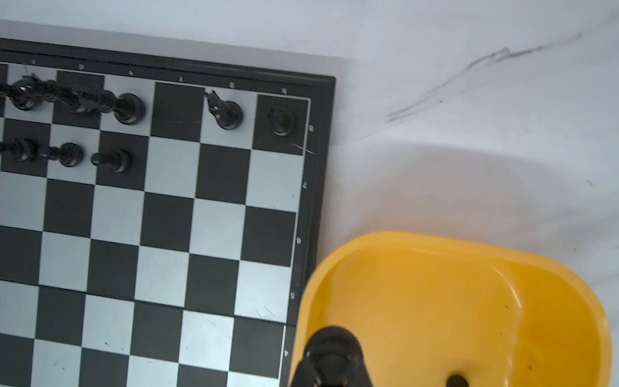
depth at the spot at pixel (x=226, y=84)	22.6 cm
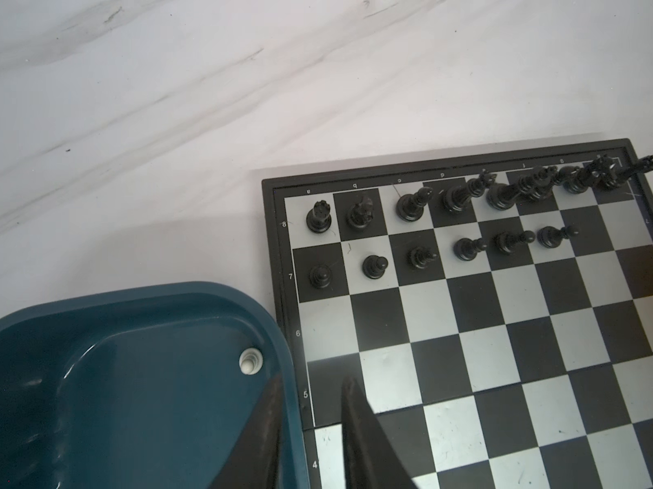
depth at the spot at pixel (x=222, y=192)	21.6 cm
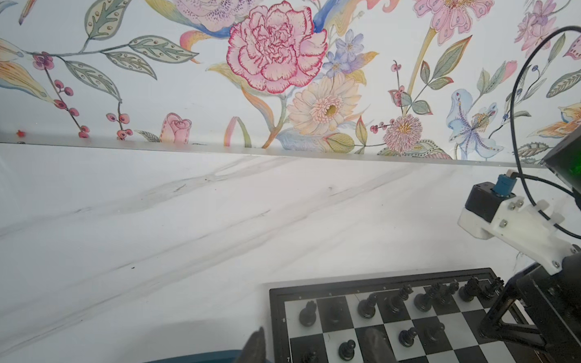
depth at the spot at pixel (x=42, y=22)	40.1 cm
